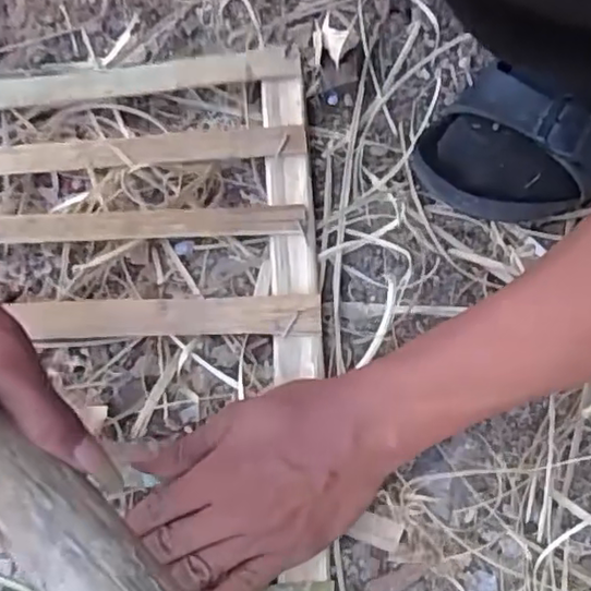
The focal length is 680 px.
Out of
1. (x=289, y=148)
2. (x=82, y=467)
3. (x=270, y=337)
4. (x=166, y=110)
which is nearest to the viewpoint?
(x=82, y=467)

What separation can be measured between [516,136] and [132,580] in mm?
333

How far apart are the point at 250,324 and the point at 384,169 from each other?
150mm

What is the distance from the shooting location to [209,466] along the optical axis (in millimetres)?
340

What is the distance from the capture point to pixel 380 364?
1.093ft

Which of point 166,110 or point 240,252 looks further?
point 166,110

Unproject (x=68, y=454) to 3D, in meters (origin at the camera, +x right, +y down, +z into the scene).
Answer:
(-0.090, 0.064, 0.275)

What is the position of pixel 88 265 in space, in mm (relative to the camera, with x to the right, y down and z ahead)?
(-125, -16, 439)

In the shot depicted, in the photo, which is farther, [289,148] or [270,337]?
[289,148]

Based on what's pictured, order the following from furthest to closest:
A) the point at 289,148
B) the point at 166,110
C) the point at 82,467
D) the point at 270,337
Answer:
the point at 166,110
the point at 289,148
the point at 270,337
the point at 82,467

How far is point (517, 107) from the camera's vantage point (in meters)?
0.428

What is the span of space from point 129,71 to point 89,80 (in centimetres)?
2.6

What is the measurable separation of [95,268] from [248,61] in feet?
0.551

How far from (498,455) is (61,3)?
44.3cm

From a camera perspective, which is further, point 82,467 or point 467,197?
point 467,197

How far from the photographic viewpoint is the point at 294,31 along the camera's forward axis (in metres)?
0.524

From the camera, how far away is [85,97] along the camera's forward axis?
0.485 meters

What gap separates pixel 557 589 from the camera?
329 mm

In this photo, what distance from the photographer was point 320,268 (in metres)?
0.431

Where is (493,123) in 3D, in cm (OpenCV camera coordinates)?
(12.4, -10.4, 43.3)

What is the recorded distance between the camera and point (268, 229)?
433 mm

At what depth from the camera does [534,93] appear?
42.7 centimetres

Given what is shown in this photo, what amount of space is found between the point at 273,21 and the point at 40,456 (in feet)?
1.218
